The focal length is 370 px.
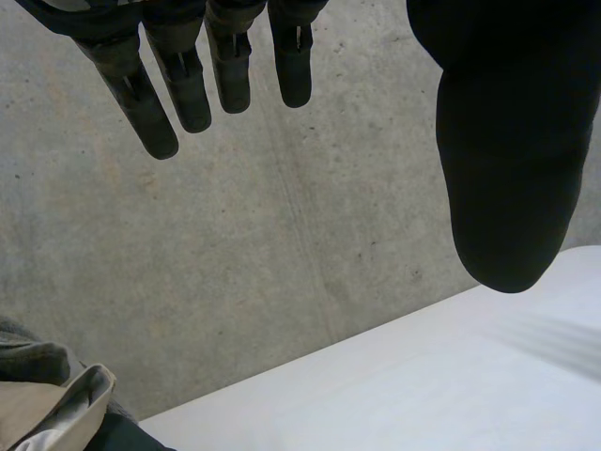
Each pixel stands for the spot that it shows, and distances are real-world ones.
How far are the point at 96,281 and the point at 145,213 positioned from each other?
143mm

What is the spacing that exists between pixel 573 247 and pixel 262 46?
0.851m

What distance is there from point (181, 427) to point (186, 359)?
11.9 cm

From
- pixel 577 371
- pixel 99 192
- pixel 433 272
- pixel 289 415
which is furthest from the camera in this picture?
pixel 433 272

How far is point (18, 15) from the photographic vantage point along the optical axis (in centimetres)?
61.1

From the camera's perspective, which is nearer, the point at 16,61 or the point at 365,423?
the point at 365,423

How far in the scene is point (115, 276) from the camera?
64.7 cm

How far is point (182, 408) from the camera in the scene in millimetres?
656

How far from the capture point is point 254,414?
1.830ft

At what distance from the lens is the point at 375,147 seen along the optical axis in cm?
76.3

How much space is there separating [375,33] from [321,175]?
32.2 cm

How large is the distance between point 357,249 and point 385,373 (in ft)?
0.870

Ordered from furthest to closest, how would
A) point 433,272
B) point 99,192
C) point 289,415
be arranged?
point 433,272 > point 99,192 > point 289,415

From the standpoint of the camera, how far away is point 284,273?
71.9 cm

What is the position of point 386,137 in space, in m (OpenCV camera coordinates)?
(0.177, -0.190, 0.769)

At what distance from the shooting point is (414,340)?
641mm

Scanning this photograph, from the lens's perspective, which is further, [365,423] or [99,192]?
[99,192]

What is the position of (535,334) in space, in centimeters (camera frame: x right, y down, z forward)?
(34.4, 15.6, 53.7)

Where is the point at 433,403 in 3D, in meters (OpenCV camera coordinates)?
(0.163, 0.216, 0.452)

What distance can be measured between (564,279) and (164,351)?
76.6 cm

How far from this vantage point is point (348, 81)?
0.749 m

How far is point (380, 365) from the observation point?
590 mm
